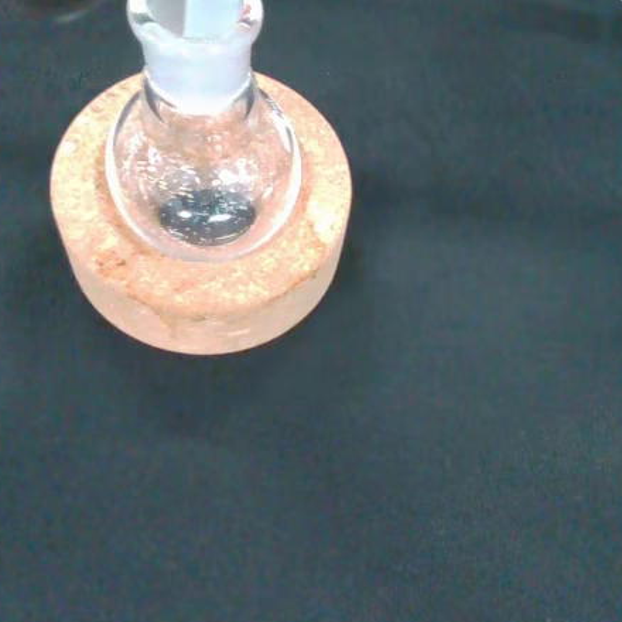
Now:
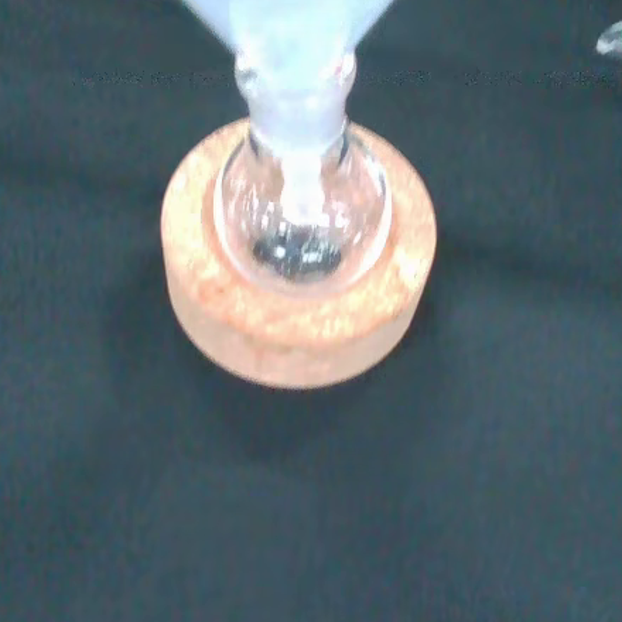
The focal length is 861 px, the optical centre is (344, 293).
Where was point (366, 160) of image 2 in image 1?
[272, 111]
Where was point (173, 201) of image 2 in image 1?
[62, 170]
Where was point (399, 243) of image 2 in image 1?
[312, 196]
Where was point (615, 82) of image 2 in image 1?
[532, 2]
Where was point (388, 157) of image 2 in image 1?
[294, 106]
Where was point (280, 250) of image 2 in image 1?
[184, 213]
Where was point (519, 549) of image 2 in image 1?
[459, 499]
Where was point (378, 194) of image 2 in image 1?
[285, 146]
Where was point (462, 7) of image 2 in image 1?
out of view
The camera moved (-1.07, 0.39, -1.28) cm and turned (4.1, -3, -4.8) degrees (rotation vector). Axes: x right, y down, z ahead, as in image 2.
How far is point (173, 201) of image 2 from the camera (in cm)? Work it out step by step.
Same point in image 1: (62, 170)
Lens distortion: small
Corrected for the turn = (62, 170) rotated by (-4.1, 3, 4.8) degrees = (122, 213)
Shift in x = 122 - 173 = -51 px
Pixels from centre = 122 - 344 = -222 px
Depth = (focal length · move right - pixels from centre · move ahead) / shift = (861 · (-1.07) - (-222) · (-1.28)) / (-51) = (-921.27 - 284.16) / (-51) = -1205.43 / (-51) = 23.6 cm
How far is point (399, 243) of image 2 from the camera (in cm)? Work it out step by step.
Same point in image 1: (312, 196)
Lens distortion: small
Corrected for the turn = (312, 196) rotated by (-4.1, 3, 4.8) degrees = (363, 258)
Shift in x = 363 - 399 = -36 px
Pixels from centre = 363 - 344 = 19 px
Depth = (focal length · move right - pixels from centre · move ahead) / shift = (861 · (-1.07) - 19 · (-1.28)) / (-36) = (-921.27 - (-24.32)) / (-36) = -896.95 / (-36) = 24.9 cm
